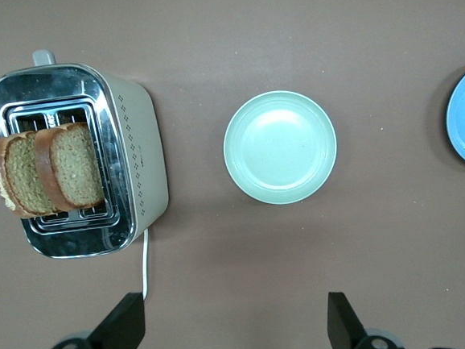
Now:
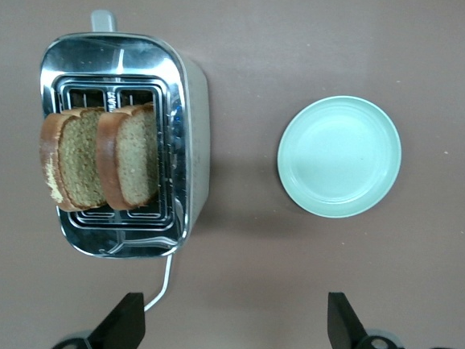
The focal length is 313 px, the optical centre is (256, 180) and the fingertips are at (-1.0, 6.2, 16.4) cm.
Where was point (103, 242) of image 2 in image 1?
[63, 244]
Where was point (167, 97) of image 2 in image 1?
[97, 112]
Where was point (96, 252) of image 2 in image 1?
[58, 254]
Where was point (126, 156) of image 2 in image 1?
[65, 164]
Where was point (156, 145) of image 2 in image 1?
[94, 153]
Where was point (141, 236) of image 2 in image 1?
[95, 234]
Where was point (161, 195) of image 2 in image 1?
[105, 195]
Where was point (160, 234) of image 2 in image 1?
[110, 231]
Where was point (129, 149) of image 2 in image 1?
[68, 158]
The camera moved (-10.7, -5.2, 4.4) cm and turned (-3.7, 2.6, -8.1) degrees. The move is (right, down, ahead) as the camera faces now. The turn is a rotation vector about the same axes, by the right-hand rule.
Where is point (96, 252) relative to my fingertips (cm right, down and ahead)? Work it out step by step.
Same point in image 1: (58, 254)
Lens distortion: small
Corrected for the turn = (58, 254) rotated by (3.7, -2.6, 8.1) degrees = (32, 205)
Disparity in x = 32 - 96 = -64 px
Pixels from centre = 32 - 256 = -224 px
Depth = (focal length * move right - pixels from centre * move ahead) / disparity = (313 * (-10.7) - (-224) * 4.4) / (-64) = (-3349.1 - (-985.6)) / (-64) = -2363.5 / (-64) = 36.9 cm
Right of the camera ~ -19.1 cm
Down from the camera ~ 8.5 cm
Offset = (right, down, depth) - fingertips = (-19.1, 8.5, 36.9) - (-1.0, 6.2, 16.4) = (-18.1, 2.3, 20.5) cm
If I closed now, would that point be between the fingertips? no
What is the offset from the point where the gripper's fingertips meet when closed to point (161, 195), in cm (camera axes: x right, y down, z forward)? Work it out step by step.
Same point in image 1: (105, 195)
Lens distortion: small
Corrected for the turn = (105, 195) rotated by (3.7, -2.6, 8.1) degrees = (88, 152)
Disparity in x = 88 - 161 = -73 px
Pixels from centre = 88 - 256 = -168 px
Depth = (focal length * move right - pixels from centre * move ahead) / disparity = (313 * (-10.7) - (-168) * 4.4) / (-73) = (-3349.1 - (-739.2)) / (-73) = -2609.9 / (-73) = 35.8 cm
Right of the camera = (x - centre x) * depth / focal length = (161 - 256) * 35.8 / 313 = -10.9 cm
Down from the camera = (y - centre y) * depth / focal length = (195 - 180) * 35.8 / 313 = 1.7 cm
Offset = (right, down, depth) - fingertips = (-10.9, 1.7, 35.8) - (-1.0, 6.2, 16.4) = (-9.9, -4.5, 19.4) cm
If I closed now, would that point be between the fingertips? no
